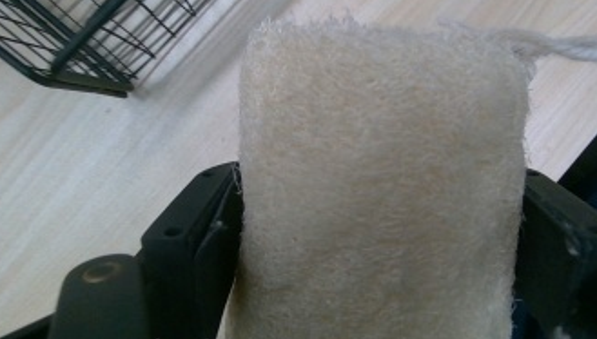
The camera sees the sponge at (380,209) at a depth of 7.1 cm.
The nearer to the camera, of the spot at pixel (557,151) and the spot at pixel (276,51), is the spot at pixel (276,51).
The real-world distance between the sponge at (380,209) and the spot at pixel (42,95) is approximately 18.2 cm.
In camera coordinates, the spot at pixel (91,203) has a depth of 19.8 cm.
Along the camera's viewing axis, the spot at pixel (182,19) is 19.1 cm out.
The spot at pixel (164,127) lies at roughly 19.7 cm from the camera.
